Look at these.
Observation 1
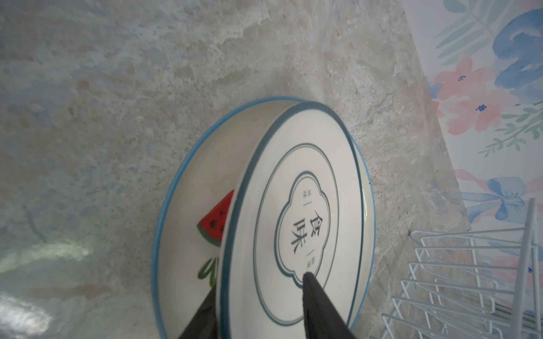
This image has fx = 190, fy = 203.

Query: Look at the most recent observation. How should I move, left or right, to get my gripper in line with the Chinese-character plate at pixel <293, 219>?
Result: Measured against the claw, the Chinese-character plate at pixel <293, 219> lies right.
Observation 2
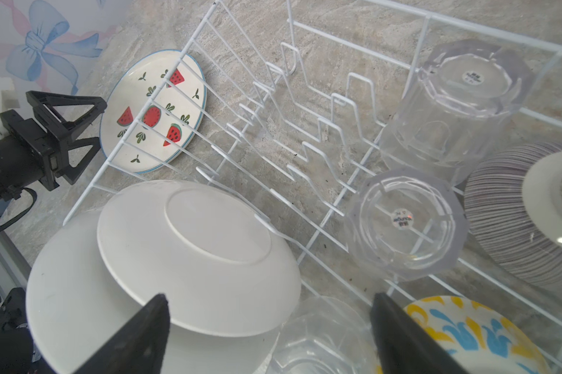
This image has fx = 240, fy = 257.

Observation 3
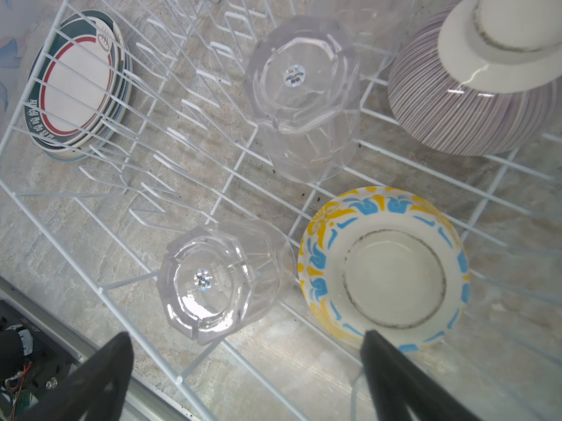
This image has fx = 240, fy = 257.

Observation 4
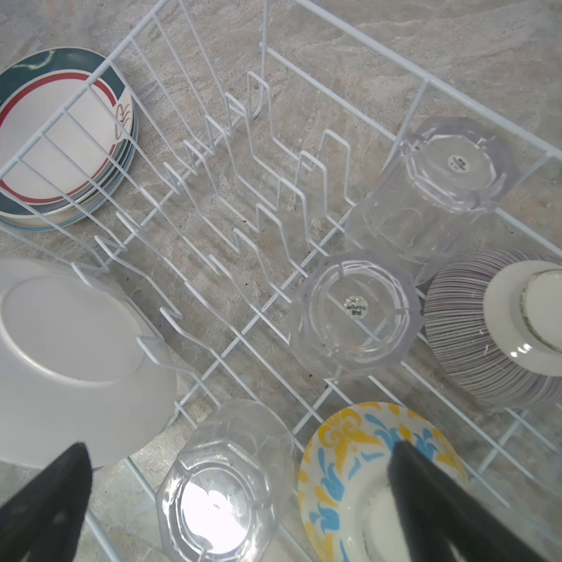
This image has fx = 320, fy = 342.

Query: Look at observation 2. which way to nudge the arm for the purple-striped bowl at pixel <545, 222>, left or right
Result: To center on the purple-striped bowl at pixel <545, 222>, the arm must translate right.
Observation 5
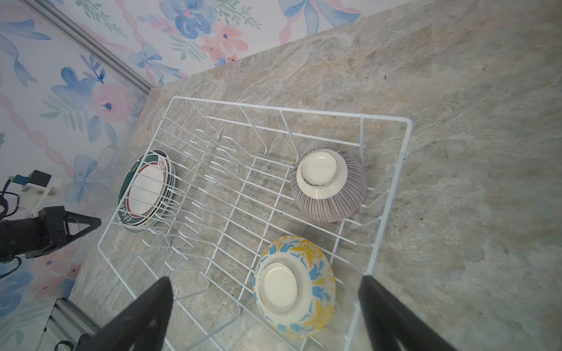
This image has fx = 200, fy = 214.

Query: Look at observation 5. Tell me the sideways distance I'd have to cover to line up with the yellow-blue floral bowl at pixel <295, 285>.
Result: The arm's lateral step to align the jaws with the yellow-blue floral bowl at pixel <295, 285> is 3.6 cm to the right.
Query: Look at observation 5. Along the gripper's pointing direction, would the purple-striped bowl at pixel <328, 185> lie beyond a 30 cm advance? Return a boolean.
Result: false
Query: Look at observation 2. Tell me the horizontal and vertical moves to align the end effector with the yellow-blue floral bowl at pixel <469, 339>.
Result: Before approaching the yellow-blue floral bowl at pixel <469, 339>, the arm must first move 13.8 cm to the right and 8.5 cm down.
